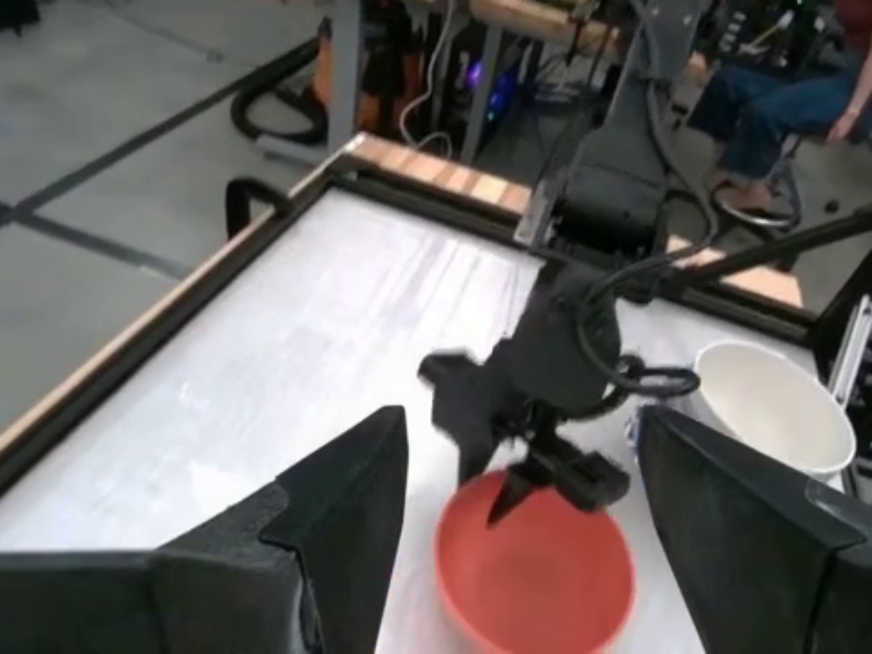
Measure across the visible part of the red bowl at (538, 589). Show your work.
Physical size ≈ 15.1 cm
Edges: (436, 563), (631, 563)
Size in pixels = 631 - 436 = 195 px
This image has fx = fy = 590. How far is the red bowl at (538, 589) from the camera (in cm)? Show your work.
Distance from the camera = focal length · physical size / size in pixels = 590 · 15.1 / 195 = 45.7 cm
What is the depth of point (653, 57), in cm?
43.9
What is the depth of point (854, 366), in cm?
73.2
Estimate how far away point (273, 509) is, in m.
0.067
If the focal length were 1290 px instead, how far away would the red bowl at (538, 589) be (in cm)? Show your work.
Distance from the camera = focal length · physical size / size in pixels = 1290 · 15.1 / 195 = 99.9 cm
